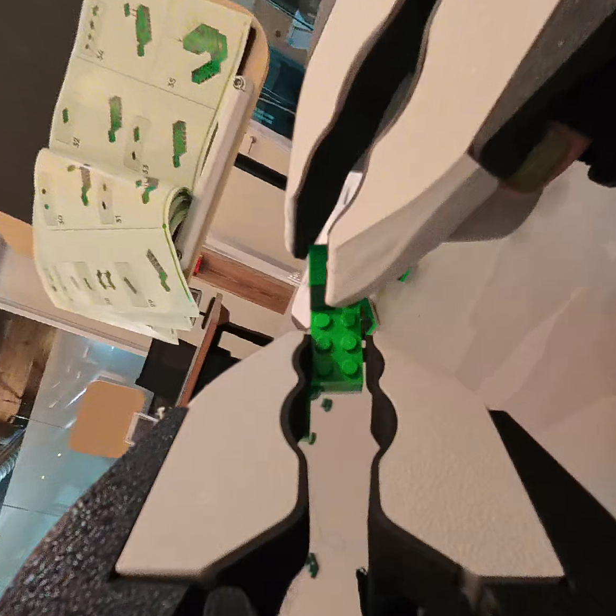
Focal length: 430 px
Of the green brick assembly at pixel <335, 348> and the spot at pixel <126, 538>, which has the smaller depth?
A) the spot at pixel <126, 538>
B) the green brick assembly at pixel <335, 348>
A)
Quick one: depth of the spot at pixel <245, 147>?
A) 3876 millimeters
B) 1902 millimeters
A)
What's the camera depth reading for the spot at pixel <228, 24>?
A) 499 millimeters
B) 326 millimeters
A)
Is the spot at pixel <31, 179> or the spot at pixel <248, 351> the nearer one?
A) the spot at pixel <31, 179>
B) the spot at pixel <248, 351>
A)
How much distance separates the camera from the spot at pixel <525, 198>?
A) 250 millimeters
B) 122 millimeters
B)
